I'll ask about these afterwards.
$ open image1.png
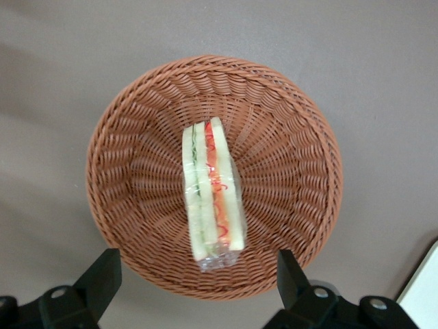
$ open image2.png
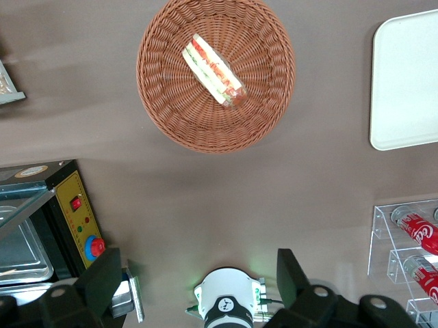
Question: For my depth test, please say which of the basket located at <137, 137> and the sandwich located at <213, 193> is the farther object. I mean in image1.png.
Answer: basket

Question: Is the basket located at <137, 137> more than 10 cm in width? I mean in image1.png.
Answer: yes

